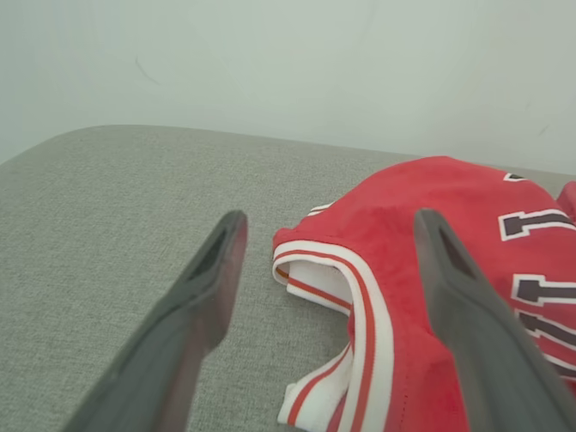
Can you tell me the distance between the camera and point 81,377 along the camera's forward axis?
0.672 feet

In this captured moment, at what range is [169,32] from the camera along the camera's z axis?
577 mm

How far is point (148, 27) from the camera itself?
0.58 metres

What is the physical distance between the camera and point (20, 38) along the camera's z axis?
611 mm

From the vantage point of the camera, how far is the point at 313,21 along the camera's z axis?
0.54 meters

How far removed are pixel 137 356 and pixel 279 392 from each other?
0.14 metres

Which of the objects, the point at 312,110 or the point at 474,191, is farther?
the point at 312,110

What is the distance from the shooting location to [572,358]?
153 millimetres

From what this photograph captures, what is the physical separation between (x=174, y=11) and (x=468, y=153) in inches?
18.03

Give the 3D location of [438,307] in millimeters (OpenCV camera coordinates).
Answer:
(32, 19, 83)

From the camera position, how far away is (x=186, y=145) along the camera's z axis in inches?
16.79

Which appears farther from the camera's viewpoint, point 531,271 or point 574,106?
point 574,106

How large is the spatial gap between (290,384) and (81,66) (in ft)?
1.96

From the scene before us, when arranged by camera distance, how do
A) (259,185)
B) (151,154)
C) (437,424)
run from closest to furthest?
1. (437,424)
2. (259,185)
3. (151,154)

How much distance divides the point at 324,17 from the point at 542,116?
33.5 cm

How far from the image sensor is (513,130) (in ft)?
1.85

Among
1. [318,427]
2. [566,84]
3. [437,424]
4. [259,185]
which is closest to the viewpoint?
[437,424]

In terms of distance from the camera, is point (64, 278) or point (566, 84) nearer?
point (64, 278)

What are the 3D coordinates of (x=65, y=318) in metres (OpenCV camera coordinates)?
(-0.120, 0.056, 0.234)

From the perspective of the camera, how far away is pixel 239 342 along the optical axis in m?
0.22

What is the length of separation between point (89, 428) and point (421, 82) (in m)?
0.58

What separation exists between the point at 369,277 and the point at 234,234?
0.318 feet

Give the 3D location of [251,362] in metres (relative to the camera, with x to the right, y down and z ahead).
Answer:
(-0.018, 0.074, 0.210)
